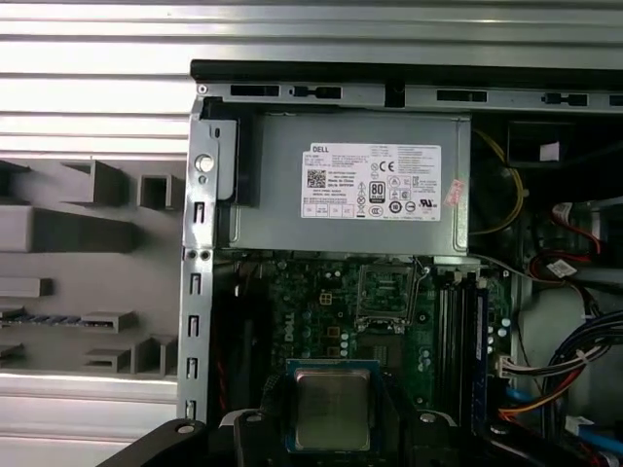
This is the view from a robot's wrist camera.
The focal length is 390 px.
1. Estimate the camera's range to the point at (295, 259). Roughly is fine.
Roughly 0.36 m
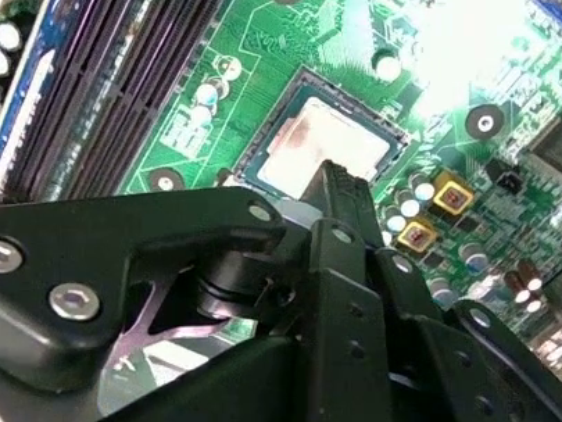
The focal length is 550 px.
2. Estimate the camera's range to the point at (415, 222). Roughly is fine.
Roughly 0.18 m
